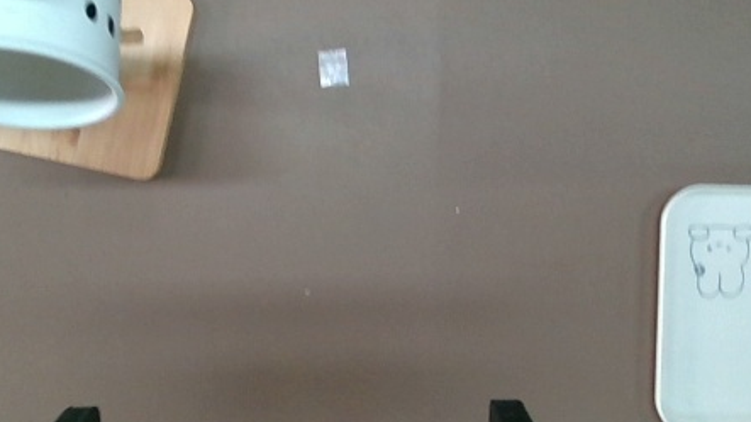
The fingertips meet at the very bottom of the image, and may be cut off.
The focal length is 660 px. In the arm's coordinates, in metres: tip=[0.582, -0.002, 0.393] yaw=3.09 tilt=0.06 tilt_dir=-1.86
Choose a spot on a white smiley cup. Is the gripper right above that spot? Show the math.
White smiley cup: pixel (14, 31)
Where the gripper would land: (324, 228)
Gap right in the picture ≈ -0.118 m
Gap up in the picture ≈ 0.119 m
Picture right, in the arm's axes = (cos(yaw), sin(yaw)) = (cos(3.09), sin(3.09)) = (-0.999, 0.052)
Picture up, in the arm's axes = (-sin(yaw), cos(yaw)) = (-0.052, -0.999)
Move = gap right × picture right + gap up × picture up = -0.118 × (-0.999, 0.052) + 0.119 × (-0.052, -0.999) = (0.112, -0.125) m
New position = tip + move = (0.582, -0.002) + (0.112, -0.125) = (0.694, -0.127) m
Distance to move = √(0.112² + (-0.125)²) = 0.168 m
Lined up (within 0.02 m)? 0.168 ≥ 0.02, so no
